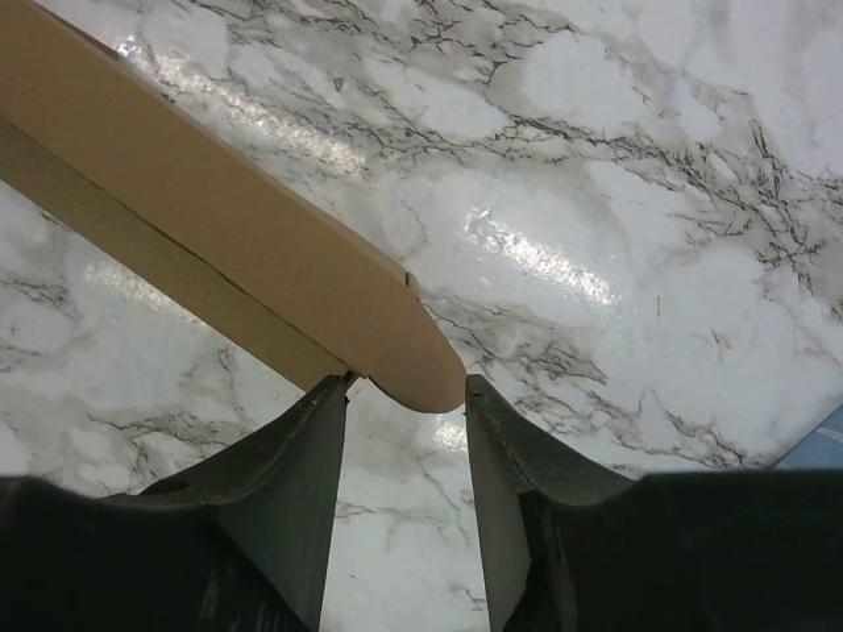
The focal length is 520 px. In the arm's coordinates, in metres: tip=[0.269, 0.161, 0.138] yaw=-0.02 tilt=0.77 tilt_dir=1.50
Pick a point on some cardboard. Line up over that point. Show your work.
Cardboard: at (95, 145)
Spot straight below the gripper: (403, 373)
Offset right in the picture ≈ -0.084 m
Offset up in the picture ≈ 0.069 m
Picture right, in the arm's axes = (cos(yaw), sin(yaw)) = (cos(-0.02), sin(-0.02)) = (1.000, -0.020)
Picture up, in the arm's axes = (-sin(yaw), cos(yaw)) = (0.020, 1.000)
Move = offset right × picture right + offset up × picture up = -0.084 × (1.000, -0.020) + 0.069 × (0.020, 1.000) = (-0.083, 0.071) m
Target = tip + move = (0.269, 0.161) + (-0.083, 0.071) = (0.186, 0.232) m
Distance to move = √((-0.083)² + 0.071²) = 0.109 m
Lined up already (within 0.02 m)? 0.109 ≥ 0.02, so no
